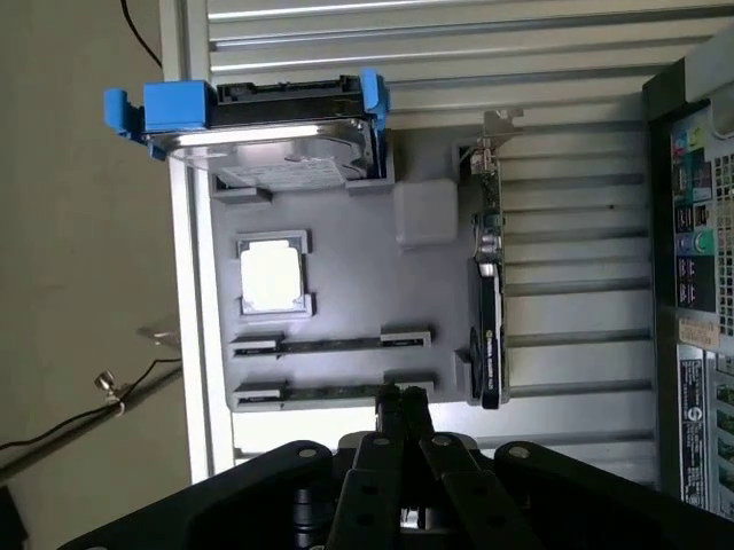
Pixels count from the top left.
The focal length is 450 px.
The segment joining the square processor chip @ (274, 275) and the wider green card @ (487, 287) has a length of 15.1 centimeters.
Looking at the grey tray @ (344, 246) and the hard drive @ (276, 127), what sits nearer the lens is the hard drive.
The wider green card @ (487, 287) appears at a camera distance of 26.3 centimeters.
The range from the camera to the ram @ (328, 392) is 33.7 centimeters.
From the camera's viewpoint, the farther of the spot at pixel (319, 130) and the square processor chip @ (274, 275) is the square processor chip @ (274, 275).
